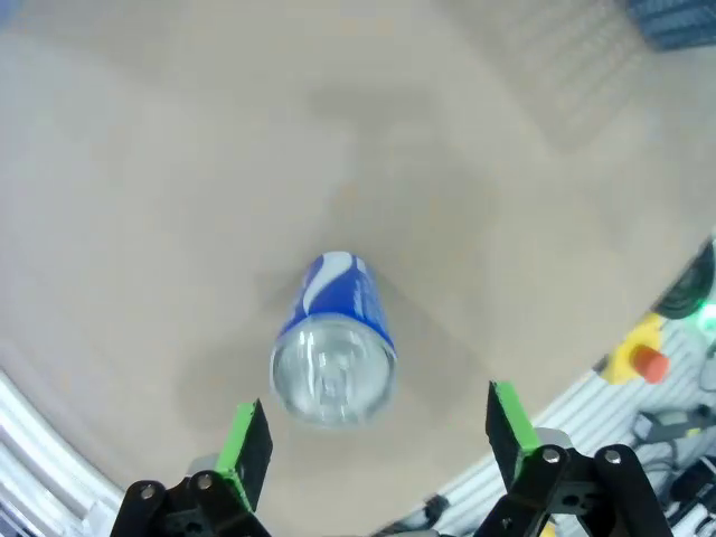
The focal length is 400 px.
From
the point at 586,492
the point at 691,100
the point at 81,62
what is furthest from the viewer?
the point at 691,100

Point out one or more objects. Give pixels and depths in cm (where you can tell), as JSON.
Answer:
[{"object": "table", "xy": [169, 168], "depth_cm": 24.8}, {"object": "upright blue can", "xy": [333, 356]}]

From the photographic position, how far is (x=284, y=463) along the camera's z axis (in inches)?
12.68

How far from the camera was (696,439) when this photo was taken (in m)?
0.53

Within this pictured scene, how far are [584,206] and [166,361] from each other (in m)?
0.35

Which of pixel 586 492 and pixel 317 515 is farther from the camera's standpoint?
pixel 317 515

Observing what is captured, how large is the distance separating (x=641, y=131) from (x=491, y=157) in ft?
0.46

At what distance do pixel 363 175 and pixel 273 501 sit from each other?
29.5 cm

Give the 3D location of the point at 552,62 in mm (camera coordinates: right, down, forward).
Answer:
(135, -165, 240)

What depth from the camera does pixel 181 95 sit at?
0.23 metres

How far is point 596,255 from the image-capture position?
28.5 centimetres

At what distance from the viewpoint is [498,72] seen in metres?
0.24

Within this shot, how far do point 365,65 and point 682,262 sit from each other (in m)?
0.32

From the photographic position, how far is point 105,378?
0.29m

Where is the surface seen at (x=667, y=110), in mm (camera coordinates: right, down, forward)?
(256, -153, 252)

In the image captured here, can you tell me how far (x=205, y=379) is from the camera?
29.5 cm

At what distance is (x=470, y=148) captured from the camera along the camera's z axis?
257 millimetres

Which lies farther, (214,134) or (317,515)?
(317,515)
